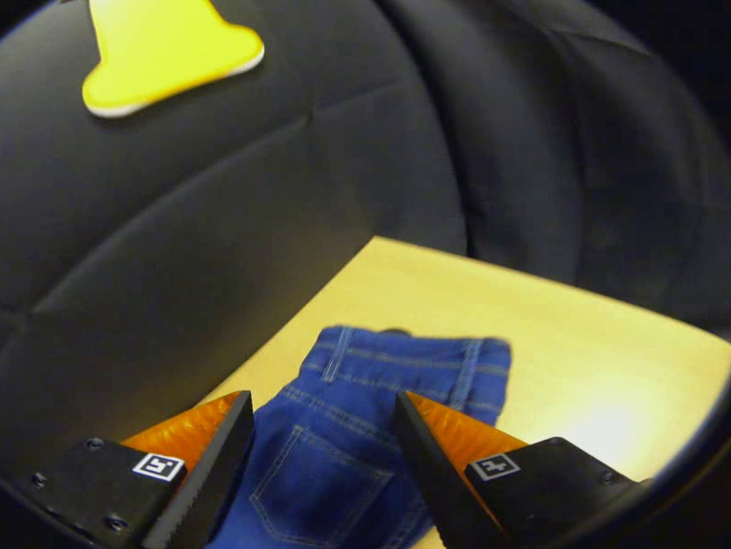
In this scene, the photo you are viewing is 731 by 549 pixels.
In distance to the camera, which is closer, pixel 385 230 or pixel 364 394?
pixel 364 394

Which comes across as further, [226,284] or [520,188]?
[520,188]

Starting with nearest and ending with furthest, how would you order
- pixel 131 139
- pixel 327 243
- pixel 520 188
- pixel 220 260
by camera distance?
pixel 131 139, pixel 220 260, pixel 327 243, pixel 520 188

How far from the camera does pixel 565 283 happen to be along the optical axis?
0.586 m

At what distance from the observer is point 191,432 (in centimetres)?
8.6

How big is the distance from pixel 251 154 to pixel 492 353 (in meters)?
0.281

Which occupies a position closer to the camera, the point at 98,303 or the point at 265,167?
the point at 98,303

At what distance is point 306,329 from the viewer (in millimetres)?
311

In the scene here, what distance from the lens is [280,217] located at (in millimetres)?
281

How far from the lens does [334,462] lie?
0.172 metres

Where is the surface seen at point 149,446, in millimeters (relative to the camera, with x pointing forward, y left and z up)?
(67, 75, -74)

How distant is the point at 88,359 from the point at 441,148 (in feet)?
1.883

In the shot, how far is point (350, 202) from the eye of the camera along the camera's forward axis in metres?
0.344

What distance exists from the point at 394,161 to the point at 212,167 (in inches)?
9.69

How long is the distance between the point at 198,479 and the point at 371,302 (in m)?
0.258

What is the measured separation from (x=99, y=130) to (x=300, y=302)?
0.957 feet

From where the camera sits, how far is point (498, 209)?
0.498 m

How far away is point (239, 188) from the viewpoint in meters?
0.238

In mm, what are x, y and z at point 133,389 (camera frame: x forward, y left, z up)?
(211, 236, -140)

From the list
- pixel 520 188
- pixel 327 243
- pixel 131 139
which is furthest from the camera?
pixel 520 188

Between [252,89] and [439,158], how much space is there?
327mm

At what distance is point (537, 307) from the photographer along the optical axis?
224mm

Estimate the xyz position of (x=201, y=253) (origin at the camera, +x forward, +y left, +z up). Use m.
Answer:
(0.232, 0.147, 0.022)
